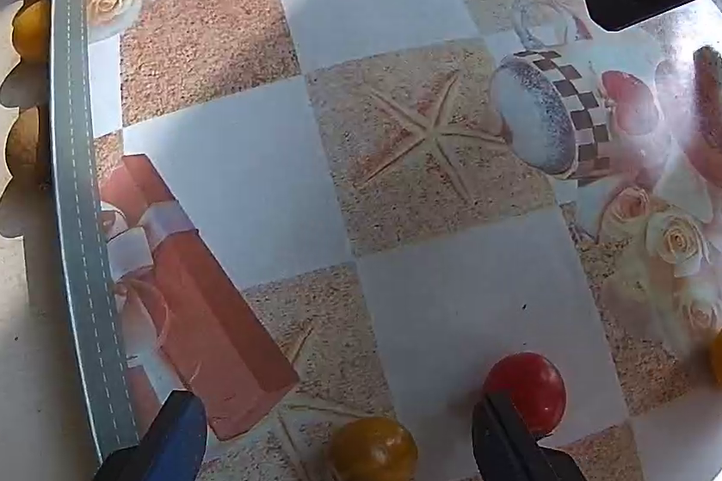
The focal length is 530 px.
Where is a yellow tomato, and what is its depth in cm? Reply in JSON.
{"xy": [373, 457], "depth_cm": 11.5}
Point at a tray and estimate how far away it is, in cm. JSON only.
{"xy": [77, 157], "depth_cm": 14.1}
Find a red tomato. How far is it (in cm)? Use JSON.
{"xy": [528, 392], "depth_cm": 11.8}
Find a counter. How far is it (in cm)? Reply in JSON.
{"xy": [418, 206], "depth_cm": 14.9}
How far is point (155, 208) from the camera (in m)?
0.16
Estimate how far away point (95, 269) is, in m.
0.14
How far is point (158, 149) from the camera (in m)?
0.16
